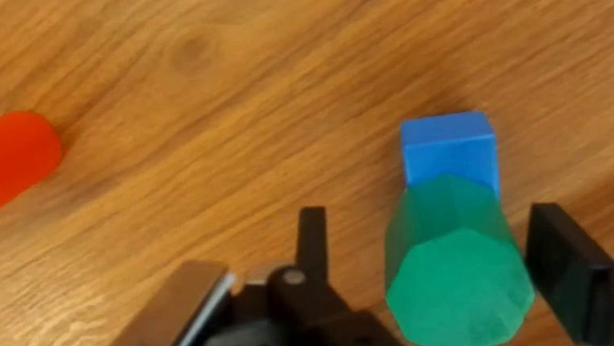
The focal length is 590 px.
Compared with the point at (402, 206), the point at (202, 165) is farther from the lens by 5.8 cm.
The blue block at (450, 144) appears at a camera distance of 18.4 cm.
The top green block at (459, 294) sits 15.4 cm from the camera.
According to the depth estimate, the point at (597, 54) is 20.9 cm from the camera.
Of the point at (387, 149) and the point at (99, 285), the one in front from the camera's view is the point at (387, 149).
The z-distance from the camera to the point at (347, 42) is 22.1 cm.
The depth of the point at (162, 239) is 26.2 cm.
